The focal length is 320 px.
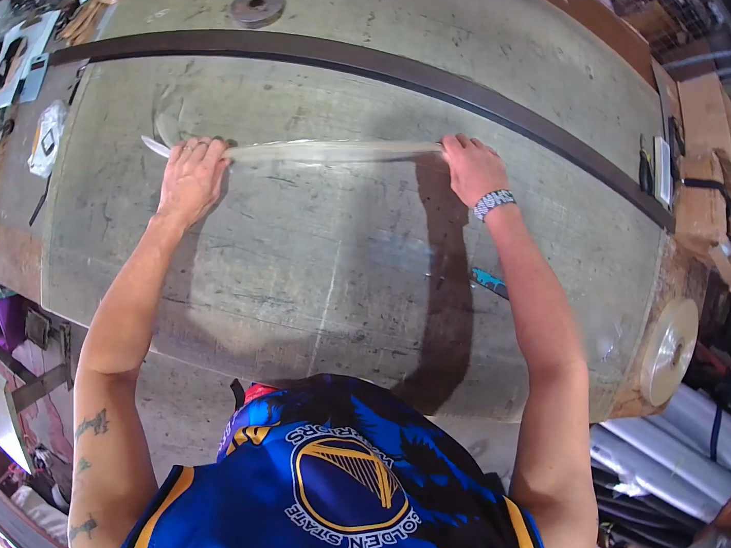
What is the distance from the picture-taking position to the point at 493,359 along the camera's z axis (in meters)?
0.56

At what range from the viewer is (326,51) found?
0.45m

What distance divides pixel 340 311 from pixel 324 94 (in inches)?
14.15

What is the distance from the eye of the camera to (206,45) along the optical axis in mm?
408

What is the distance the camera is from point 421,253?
51.4 centimetres

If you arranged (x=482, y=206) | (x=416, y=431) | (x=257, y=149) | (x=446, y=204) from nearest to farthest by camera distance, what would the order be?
(x=416, y=431)
(x=482, y=206)
(x=257, y=149)
(x=446, y=204)

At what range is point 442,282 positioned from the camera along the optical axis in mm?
528

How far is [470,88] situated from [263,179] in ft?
1.30

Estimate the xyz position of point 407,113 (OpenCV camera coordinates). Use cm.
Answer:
(7.5, -26.3, 47.2)

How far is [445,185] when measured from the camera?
499 mm

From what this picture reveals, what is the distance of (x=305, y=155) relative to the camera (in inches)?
18.26

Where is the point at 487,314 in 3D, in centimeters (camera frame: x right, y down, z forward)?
(22.4, 7.2, 54.7)

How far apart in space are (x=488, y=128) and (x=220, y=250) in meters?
0.51

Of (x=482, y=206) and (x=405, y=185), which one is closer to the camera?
(x=482, y=206)

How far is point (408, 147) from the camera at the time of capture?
17.39 inches

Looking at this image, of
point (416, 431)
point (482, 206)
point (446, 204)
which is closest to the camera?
point (416, 431)

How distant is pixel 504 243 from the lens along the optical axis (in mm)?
387

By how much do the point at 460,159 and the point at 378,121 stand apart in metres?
0.15

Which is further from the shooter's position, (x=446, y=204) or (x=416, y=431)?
(x=446, y=204)

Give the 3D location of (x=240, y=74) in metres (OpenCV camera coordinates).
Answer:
(-0.200, -0.344, 0.429)

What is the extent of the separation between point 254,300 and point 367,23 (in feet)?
1.75

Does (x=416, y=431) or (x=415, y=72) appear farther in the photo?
(x=415, y=72)

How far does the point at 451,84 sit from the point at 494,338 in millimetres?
467
